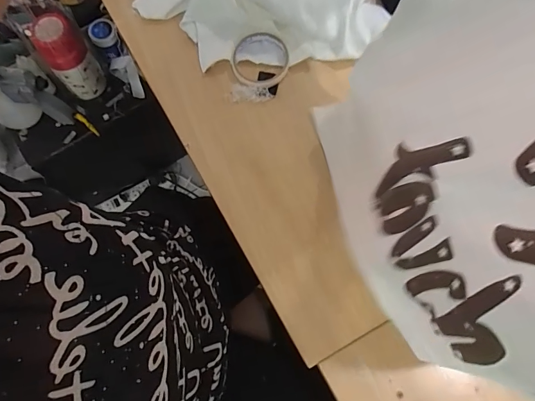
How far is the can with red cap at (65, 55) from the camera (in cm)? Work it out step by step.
Opposite edges: (42, 13), (93, 99)
Real size ≈ 23.2 cm
Apparent size = √((93 − 42)² + (99 − 13)²) = 100 px
Focal length ≈ 370 px
Depth = focal length × real size ÷ apparent size = 370 × 23.2 ÷ 100 = 85.8 cm
